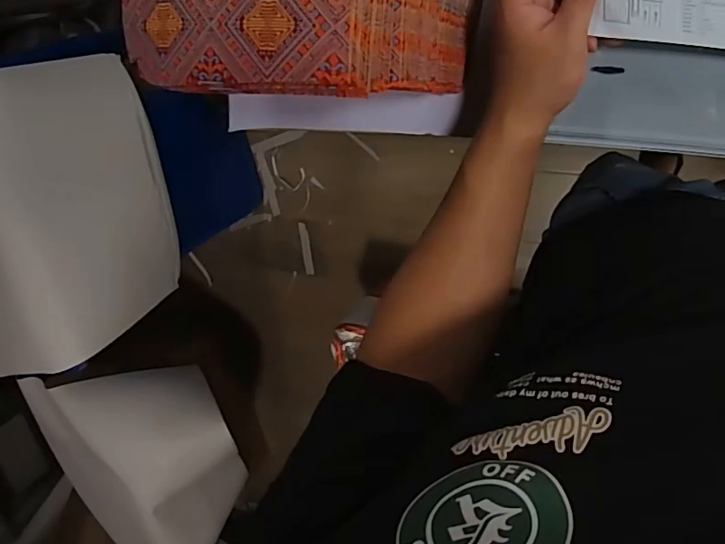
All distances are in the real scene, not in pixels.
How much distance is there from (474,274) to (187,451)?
1.40m

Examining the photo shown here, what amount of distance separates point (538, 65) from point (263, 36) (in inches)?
7.33

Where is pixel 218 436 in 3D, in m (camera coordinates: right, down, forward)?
(-0.457, 0.497, 1.606)

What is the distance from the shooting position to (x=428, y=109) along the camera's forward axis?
0.49m

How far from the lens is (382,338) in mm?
400

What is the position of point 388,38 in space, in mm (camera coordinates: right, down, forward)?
(12, -145, 327)

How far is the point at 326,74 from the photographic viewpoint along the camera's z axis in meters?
0.31

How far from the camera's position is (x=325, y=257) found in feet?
5.81

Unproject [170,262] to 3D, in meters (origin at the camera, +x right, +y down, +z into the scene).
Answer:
(-0.474, -0.012, 1.298)

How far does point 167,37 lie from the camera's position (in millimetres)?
356

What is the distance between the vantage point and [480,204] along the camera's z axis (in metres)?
0.38

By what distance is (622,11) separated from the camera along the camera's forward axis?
32.8 cm

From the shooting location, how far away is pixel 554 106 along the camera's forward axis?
1.196 ft

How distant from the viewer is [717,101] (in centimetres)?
36.0
